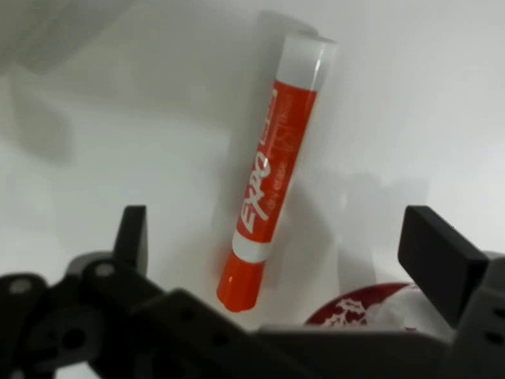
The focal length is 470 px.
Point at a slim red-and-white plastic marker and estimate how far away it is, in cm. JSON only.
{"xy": [307, 48], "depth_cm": 16.3}
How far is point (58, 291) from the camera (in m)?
0.11
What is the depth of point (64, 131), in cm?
18.5
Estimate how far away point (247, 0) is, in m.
0.17
